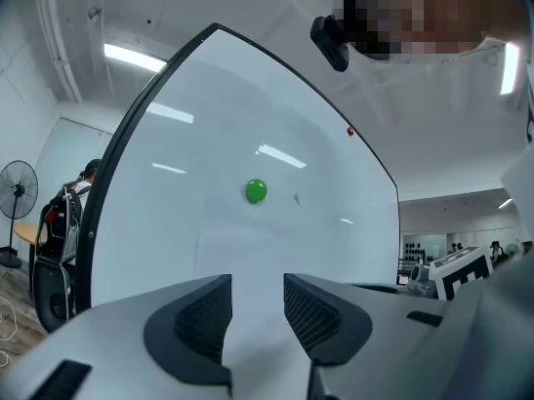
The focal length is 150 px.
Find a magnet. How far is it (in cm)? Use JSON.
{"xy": [257, 190], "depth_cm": 21.4}
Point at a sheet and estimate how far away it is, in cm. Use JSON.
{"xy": [246, 251], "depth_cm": 19.2}
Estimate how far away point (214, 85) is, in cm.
19.6
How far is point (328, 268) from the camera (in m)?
0.28
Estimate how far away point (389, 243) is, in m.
0.57
